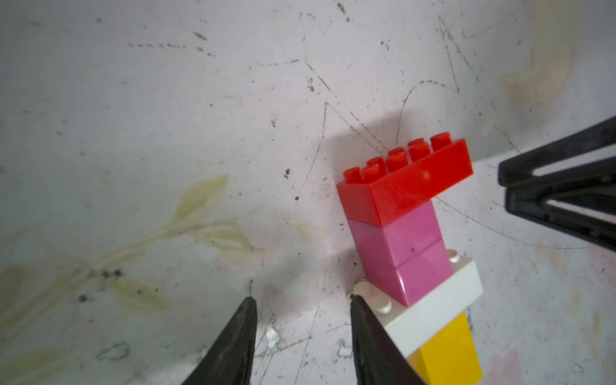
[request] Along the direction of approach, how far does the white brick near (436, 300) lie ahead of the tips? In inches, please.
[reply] 0.3 inches
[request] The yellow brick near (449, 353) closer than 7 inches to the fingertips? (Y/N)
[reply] Y
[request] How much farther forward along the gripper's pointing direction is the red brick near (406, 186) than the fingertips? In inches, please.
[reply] 1.1 inches
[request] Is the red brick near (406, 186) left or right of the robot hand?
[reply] Right
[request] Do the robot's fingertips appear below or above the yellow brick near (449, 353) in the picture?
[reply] Above
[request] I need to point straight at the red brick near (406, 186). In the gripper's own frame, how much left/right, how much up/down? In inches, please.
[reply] 1.9 inches right / 1.7 inches up
